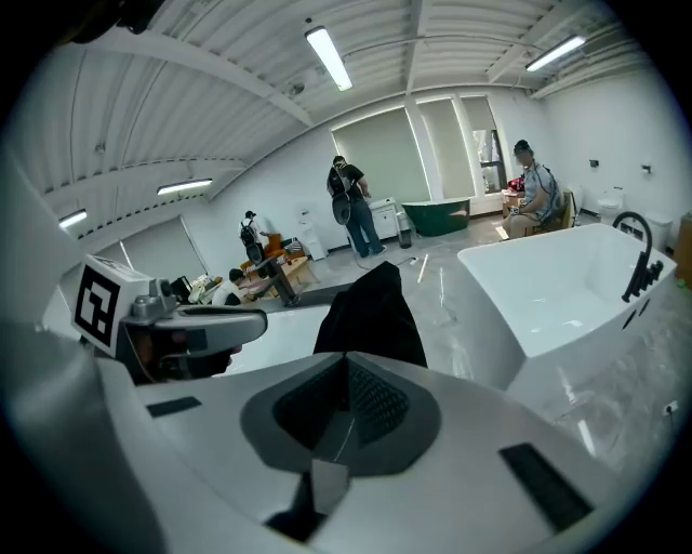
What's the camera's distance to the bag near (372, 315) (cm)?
27.7 cm.
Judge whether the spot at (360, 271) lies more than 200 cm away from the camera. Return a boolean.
True
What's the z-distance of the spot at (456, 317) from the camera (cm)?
112.4 cm.
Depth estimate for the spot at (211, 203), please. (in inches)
152.4 in.
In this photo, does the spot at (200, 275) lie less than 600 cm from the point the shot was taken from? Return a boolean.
True
